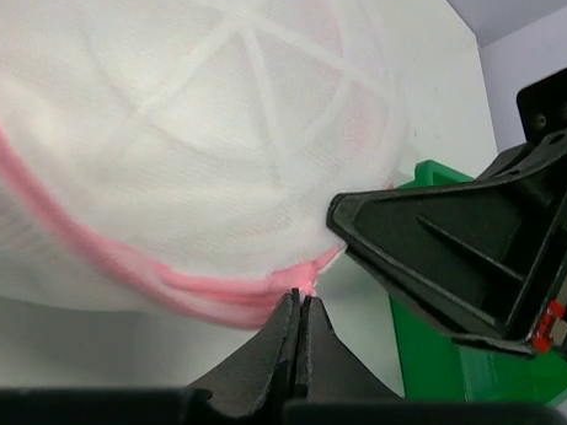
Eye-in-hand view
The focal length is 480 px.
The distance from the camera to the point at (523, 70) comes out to 0.805 meters.
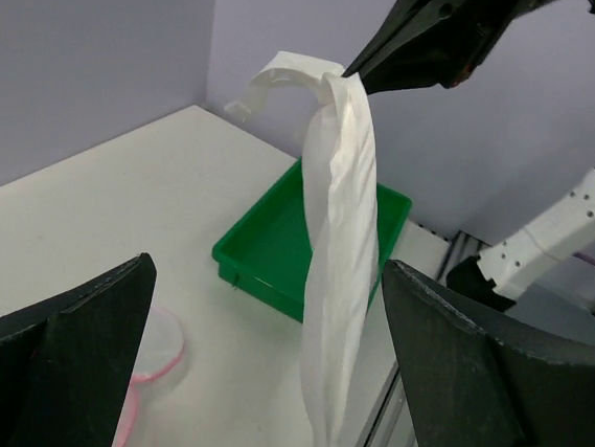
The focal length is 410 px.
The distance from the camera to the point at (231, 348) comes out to 0.573 meters.
